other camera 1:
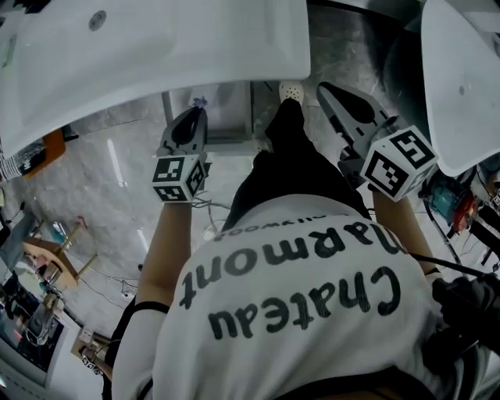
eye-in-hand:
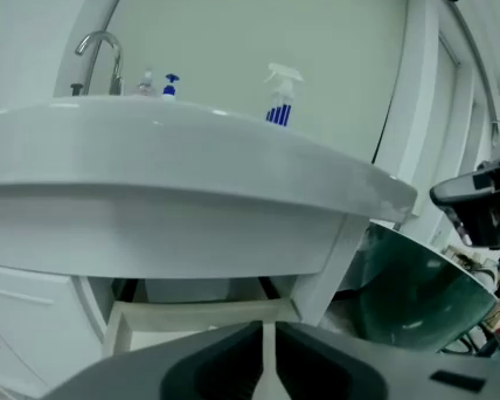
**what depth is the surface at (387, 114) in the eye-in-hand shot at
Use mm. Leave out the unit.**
951

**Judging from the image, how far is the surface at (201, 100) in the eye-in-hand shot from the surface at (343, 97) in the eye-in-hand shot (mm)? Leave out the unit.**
727

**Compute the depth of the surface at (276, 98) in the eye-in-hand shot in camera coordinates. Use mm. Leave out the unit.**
395

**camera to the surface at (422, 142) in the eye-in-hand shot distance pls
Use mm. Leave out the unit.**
854

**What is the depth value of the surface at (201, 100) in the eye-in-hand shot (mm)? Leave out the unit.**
688

